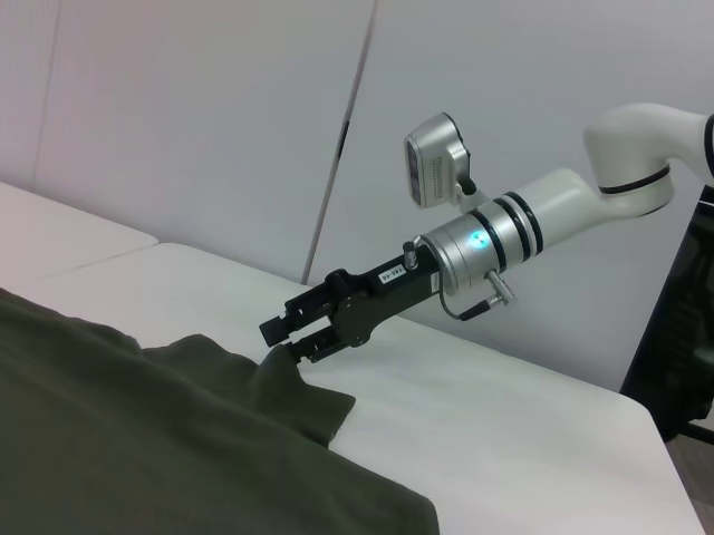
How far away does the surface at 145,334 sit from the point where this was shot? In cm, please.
Roughly 57.7 centimeters.
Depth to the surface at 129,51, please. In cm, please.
Roughly 84.4 centimeters.
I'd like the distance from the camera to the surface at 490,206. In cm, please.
Roughly 55.7 centimeters.
